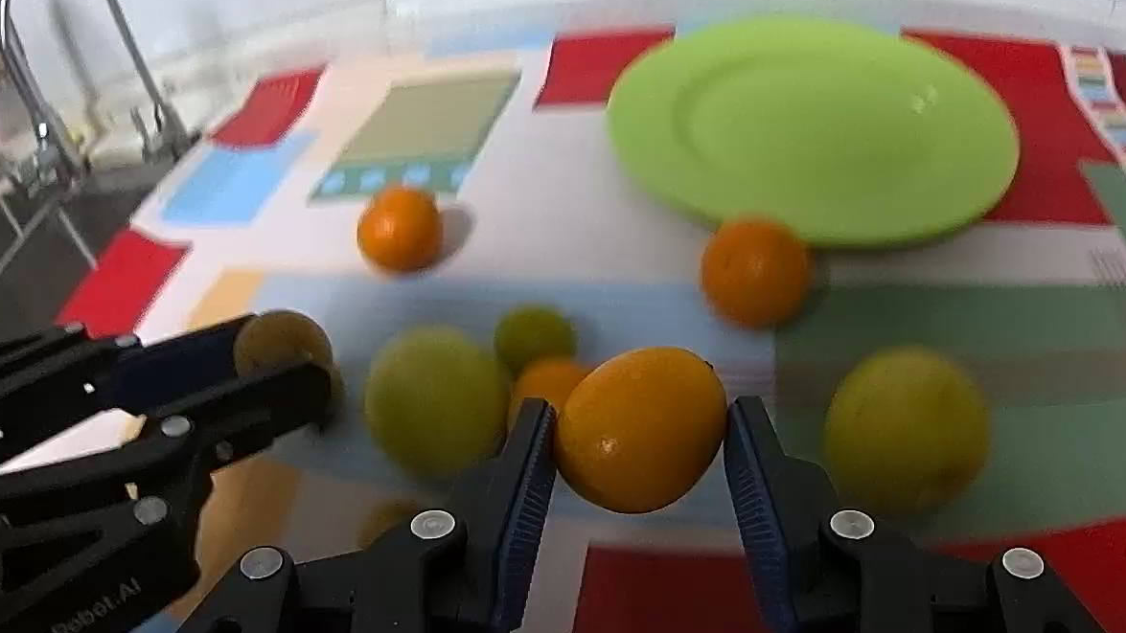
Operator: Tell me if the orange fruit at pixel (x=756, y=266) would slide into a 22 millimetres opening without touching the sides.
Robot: nope
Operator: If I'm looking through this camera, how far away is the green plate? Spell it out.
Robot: two hundred ninety-four millimetres
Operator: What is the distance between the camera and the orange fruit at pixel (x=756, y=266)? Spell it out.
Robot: one hundred ninety-six millimetres
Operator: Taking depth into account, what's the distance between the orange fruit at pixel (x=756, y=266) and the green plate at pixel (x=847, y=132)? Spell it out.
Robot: one hundred thirty-nine millimetres
